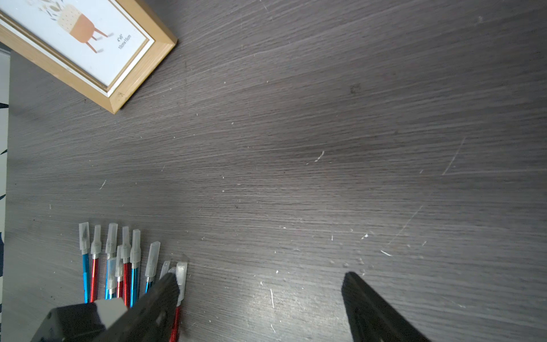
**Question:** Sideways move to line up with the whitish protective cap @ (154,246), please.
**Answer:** My estimate is 14.8 centimeters left.

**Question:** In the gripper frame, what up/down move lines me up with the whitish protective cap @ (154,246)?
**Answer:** It's 10.8 centimeters down.

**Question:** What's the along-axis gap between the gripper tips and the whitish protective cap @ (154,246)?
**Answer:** Approx. 12.3 centimeters.

